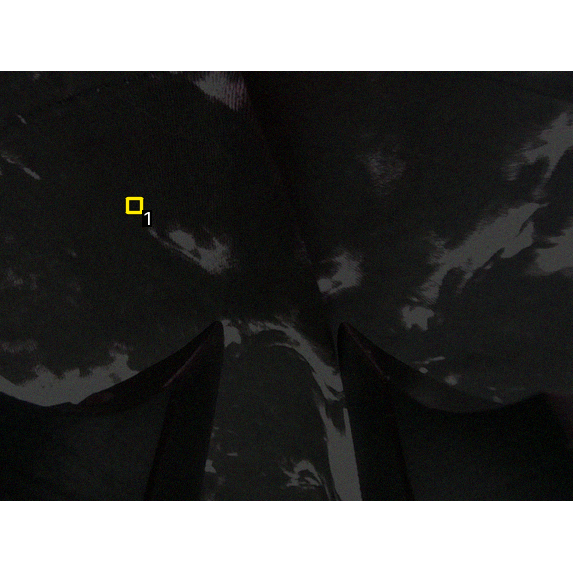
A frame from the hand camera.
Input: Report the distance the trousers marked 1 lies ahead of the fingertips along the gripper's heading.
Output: around 2.4 centimeters
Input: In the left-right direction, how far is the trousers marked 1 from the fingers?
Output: 5.2 centimeters to the left
